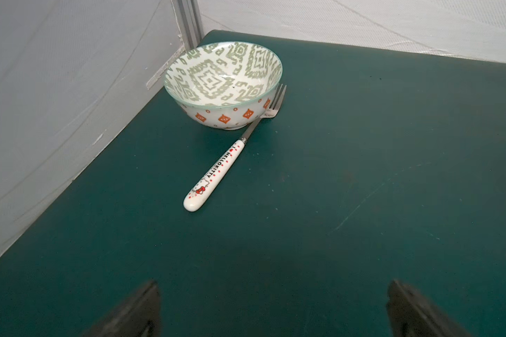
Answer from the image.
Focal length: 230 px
Operator: Hey, is the hand aimed at the patterned bowl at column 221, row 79 to within about 30 mm?
(1) Yes (2) No
Robot: (2) No
Operator: Can you tell how far the patterned bowl is from the camera?
(1) 434 mm (2) 897 mm (3) 624 mm (4) 302 mm
Robot: (4) 302 mm
Operator: Still short of the fork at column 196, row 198 after the jaws advance 68 mm straight ahead?
(1) Yes (2) No
Robot: (1) Yes
Operator: Left or right of the claw is the fork?
(1) right (2) left
Robot: (2) left
